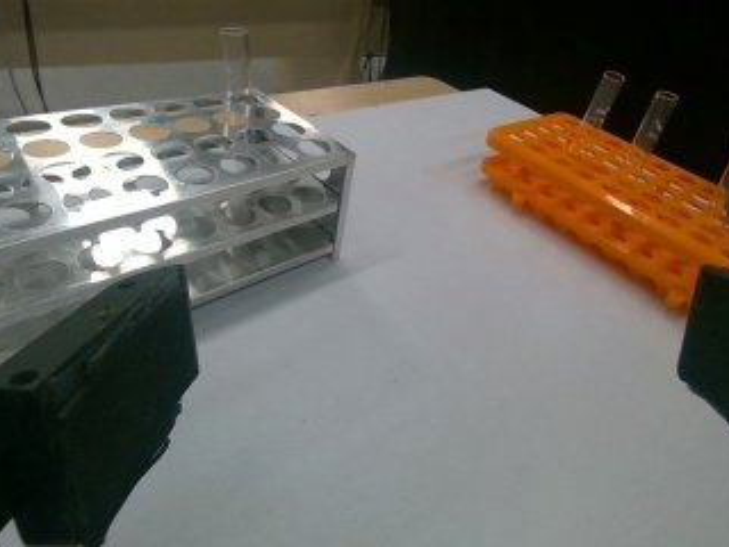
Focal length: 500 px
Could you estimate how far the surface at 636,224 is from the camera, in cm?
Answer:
roughly 33.1 cm
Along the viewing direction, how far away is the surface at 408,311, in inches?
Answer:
roughly 11.6 in
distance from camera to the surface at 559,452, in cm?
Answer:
roughly 23.3 cm
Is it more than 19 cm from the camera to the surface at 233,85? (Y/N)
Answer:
Y
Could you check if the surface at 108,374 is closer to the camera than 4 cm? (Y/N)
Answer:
N
